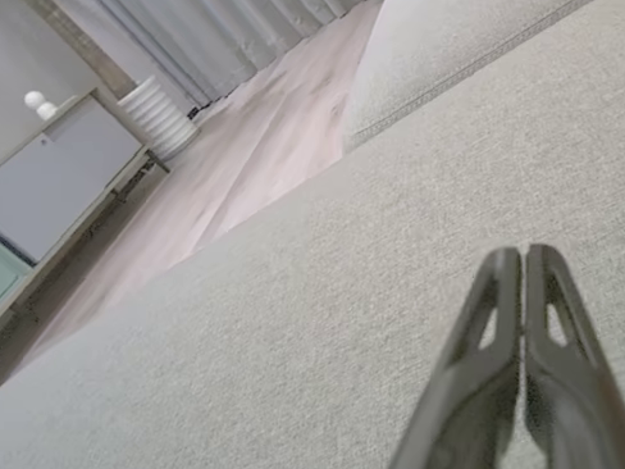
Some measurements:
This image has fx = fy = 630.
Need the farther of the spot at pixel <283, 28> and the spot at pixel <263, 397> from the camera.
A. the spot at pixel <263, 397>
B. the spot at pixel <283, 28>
B.
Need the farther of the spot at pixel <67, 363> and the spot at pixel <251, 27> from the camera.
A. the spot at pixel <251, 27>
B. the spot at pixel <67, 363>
A.
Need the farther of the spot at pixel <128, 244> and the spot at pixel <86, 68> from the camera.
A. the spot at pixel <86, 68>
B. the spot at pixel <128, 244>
A.
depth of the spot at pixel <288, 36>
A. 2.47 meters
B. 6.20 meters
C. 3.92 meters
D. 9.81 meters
C.
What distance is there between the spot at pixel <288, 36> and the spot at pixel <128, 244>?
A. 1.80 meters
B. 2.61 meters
A.
